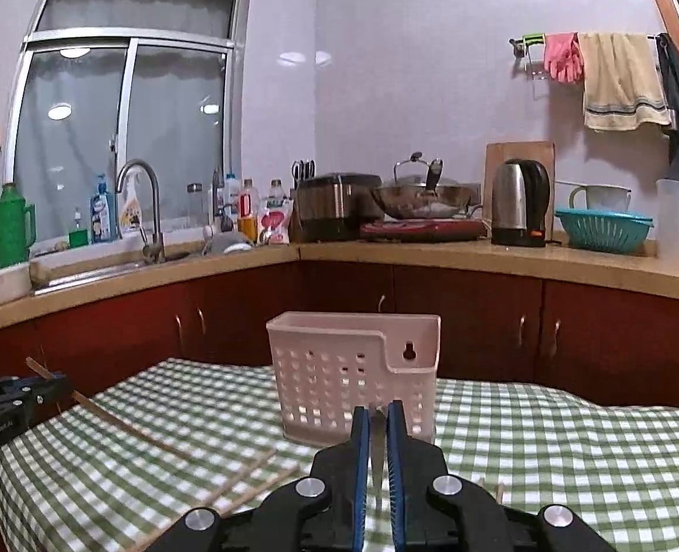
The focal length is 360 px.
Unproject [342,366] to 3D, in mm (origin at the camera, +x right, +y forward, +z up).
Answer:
(2, 362, -92)

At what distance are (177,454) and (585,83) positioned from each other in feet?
4.41

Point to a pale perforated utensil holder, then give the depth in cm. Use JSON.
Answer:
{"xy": [351, 377], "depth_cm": 36.0}

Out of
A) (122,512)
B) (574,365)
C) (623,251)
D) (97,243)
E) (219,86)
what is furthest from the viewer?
(219,86)

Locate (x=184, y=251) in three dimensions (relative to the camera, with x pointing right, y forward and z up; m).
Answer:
(-0.623, 1.344, 0.112)

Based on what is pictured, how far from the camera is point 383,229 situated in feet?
3.30

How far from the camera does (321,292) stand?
106.7 centimetres

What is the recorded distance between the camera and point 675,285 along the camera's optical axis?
398 mm

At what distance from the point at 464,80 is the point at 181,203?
133.1 cm

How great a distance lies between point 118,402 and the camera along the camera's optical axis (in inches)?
20.20

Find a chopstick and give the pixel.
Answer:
(377, 458)

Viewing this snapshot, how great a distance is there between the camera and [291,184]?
4.922ft

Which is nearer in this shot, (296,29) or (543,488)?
(543,488)

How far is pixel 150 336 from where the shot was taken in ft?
2.59

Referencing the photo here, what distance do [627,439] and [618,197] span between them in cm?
71.8

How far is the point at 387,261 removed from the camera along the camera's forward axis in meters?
0.86

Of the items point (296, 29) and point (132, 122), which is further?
point (296, 29)

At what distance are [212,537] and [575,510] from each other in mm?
336

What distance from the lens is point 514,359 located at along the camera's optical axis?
0.66 metres
